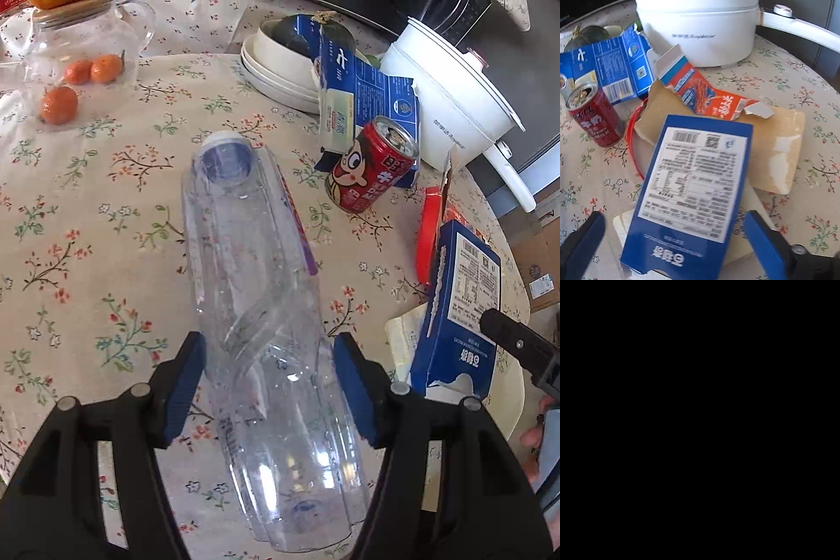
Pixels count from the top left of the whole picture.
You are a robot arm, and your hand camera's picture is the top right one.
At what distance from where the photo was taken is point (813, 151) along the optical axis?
0.702 ft

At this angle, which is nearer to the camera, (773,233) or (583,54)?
(773,233)

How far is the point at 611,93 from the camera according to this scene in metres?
0.24

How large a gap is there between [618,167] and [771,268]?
0.20m

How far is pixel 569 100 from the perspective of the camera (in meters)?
0.17

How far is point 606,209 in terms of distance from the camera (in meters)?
0.18

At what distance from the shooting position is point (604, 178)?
0.671 feet

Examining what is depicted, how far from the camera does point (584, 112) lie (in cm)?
17.0

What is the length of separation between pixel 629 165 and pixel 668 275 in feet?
0.47

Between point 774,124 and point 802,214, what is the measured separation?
10.8 centimetres

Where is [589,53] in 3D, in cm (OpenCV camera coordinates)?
(-17.2, -15.0, 23.1)

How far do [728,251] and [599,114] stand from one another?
19.8 cm

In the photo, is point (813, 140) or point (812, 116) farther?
point (812, 116)

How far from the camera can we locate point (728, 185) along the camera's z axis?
14.0cm

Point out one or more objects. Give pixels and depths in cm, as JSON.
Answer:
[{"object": "red drink can", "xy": [595, 118], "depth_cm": 18.4}, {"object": "blue carton", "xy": [692, 197], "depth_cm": 14.0}, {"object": "orange carton", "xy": [703, 94], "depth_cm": 24.2}, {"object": "white electric pot", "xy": [698, 15], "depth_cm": 21.1}, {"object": "flattened blue box", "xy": [606, 67], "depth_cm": 24.2}]

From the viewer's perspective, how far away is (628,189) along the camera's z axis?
0.645 feet

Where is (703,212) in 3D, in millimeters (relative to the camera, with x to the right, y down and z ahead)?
(4, 56, 132)

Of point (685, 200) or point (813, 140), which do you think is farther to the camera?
point (813, 140)
